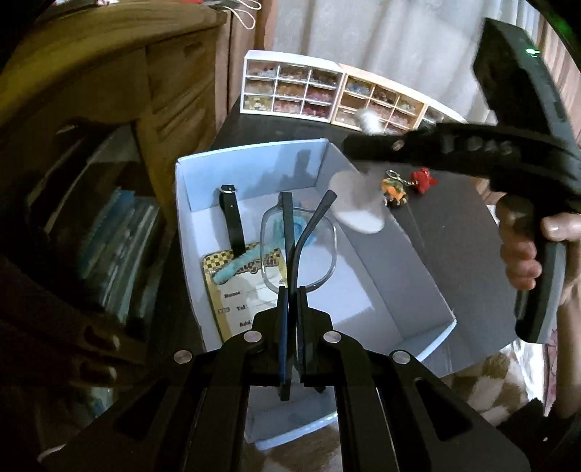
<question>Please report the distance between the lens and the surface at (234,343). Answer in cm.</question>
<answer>roughly 7.1cm</answer>
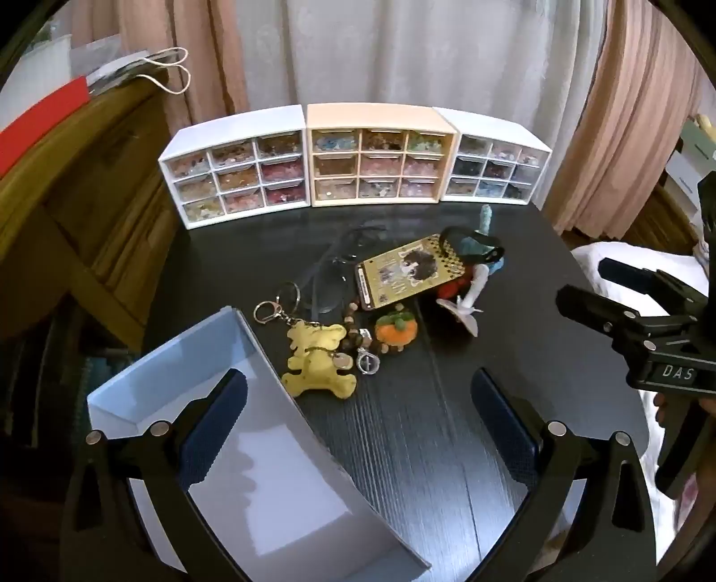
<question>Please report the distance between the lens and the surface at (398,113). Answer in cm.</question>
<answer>roughly 29.9cm</answer>
